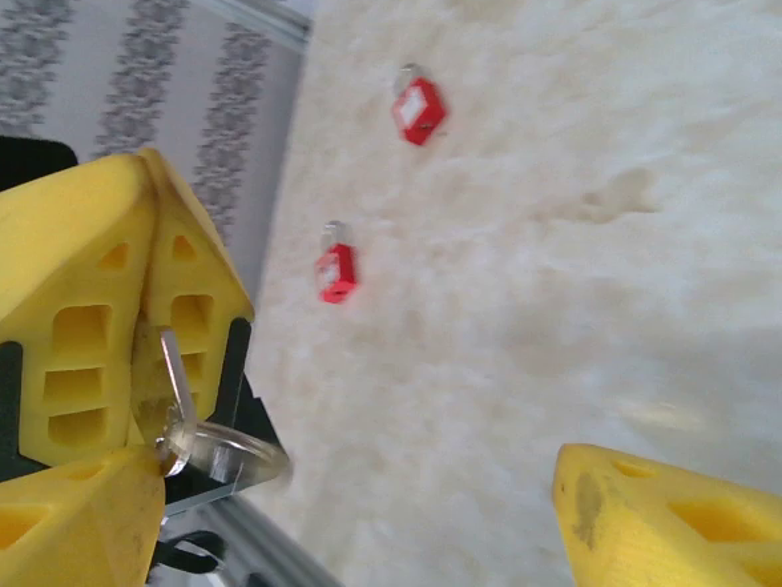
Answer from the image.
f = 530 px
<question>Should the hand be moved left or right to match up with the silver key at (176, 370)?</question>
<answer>Left</answer>
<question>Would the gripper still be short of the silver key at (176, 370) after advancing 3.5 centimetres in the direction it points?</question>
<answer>No</answer>
